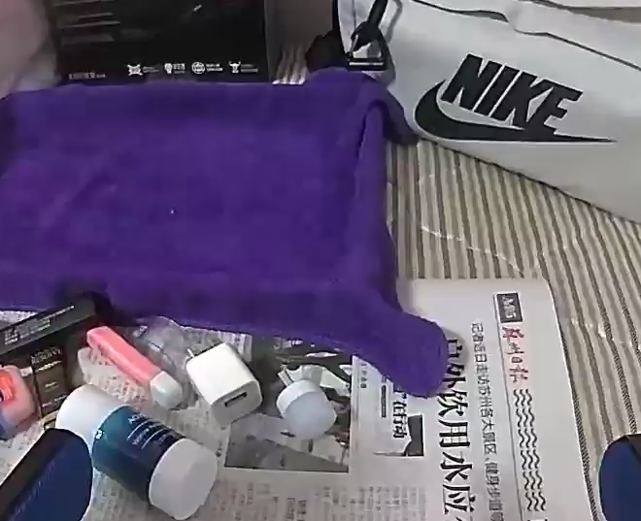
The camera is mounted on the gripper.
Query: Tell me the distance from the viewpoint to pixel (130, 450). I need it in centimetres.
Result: 24.5 cm
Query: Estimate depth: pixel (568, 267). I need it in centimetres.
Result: 36.0 cm
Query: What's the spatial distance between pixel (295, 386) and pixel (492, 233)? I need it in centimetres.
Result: 17.9 cm
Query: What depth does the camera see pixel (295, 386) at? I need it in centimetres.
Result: 28.2 cm
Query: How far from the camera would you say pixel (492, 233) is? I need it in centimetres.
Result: 38.3 cm
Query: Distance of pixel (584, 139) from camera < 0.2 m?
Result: no
